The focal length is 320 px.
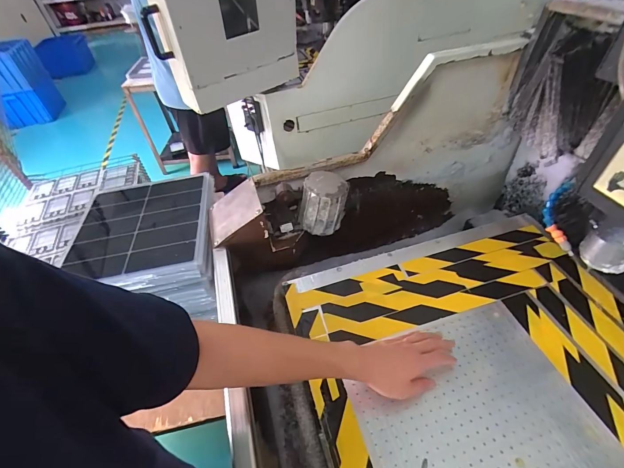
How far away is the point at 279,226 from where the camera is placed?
0.744 metres

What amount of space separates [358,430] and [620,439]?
1.181 ft

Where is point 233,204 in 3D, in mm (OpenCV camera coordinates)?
(-175, -65, 718)

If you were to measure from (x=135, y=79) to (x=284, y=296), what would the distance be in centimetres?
234.0

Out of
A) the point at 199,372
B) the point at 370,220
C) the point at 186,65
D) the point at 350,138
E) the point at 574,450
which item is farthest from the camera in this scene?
the point at 350,138

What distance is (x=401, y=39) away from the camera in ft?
3.627

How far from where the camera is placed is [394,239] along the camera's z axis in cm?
100.6

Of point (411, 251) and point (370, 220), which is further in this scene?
point (370, 220)

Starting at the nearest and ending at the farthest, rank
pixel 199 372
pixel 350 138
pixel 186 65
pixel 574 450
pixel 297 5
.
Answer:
pixel 199 372 < pixel 574 450 < pixel 186 65 < pixel 350 138 < pixel 297 5

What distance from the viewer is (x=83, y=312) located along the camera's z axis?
9.84 inches

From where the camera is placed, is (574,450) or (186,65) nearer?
(574,450)

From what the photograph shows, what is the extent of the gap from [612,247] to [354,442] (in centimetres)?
47.8

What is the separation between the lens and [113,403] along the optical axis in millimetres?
280

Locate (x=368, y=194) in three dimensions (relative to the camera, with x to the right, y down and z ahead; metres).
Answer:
(0.150, -0.105, 0.846)

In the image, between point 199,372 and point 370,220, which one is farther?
point 370,220

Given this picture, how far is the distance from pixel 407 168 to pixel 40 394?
0.795m

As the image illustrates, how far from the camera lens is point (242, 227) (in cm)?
65.6

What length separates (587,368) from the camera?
0.497 meters

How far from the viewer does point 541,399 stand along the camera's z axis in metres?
0.471

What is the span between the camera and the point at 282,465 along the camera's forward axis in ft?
2.129

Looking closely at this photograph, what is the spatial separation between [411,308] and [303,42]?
87.75 inches

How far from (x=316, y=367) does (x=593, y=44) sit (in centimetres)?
66.1

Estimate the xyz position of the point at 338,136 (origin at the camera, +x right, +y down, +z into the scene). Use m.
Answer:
(0.113, -0.420, 1.368)
